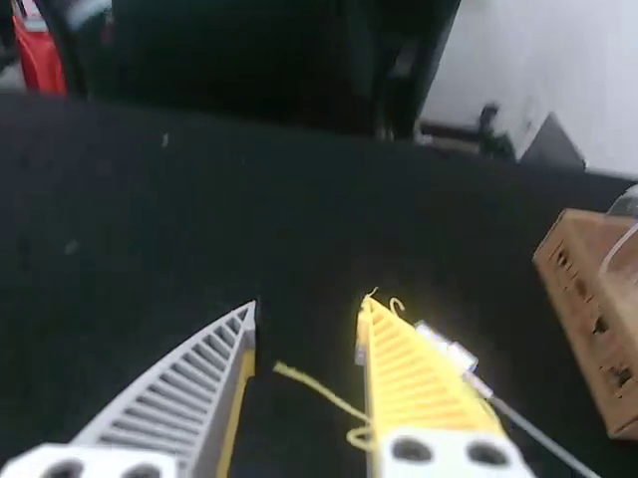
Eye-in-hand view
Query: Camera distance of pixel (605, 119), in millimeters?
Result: approx. 1096 mm
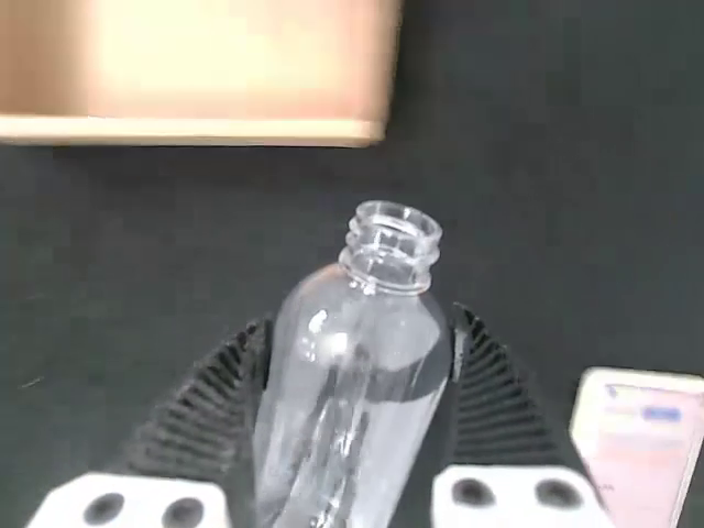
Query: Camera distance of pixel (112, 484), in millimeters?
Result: approx. 77 mm
